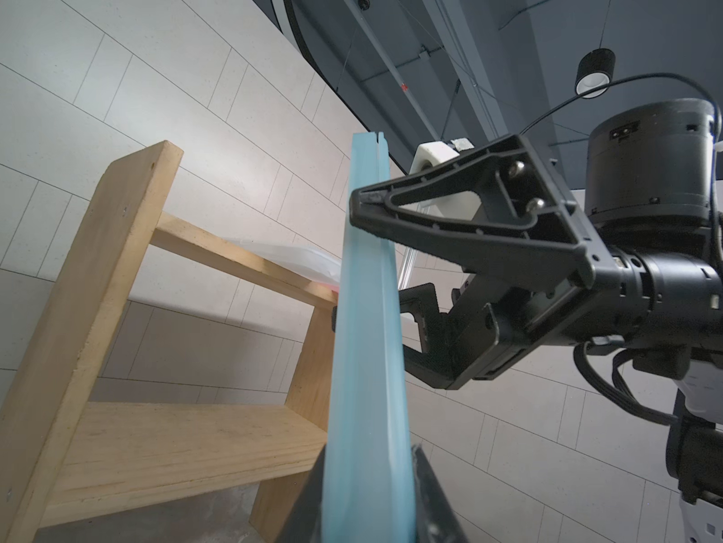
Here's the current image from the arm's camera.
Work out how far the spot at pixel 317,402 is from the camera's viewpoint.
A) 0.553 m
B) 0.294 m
A

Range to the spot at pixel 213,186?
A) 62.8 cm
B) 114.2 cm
A

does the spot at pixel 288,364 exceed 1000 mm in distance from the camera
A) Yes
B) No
B

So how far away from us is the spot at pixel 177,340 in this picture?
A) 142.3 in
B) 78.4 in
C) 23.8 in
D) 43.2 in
C

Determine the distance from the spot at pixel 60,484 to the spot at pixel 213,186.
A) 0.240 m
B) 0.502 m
B

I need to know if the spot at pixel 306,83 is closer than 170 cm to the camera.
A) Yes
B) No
A

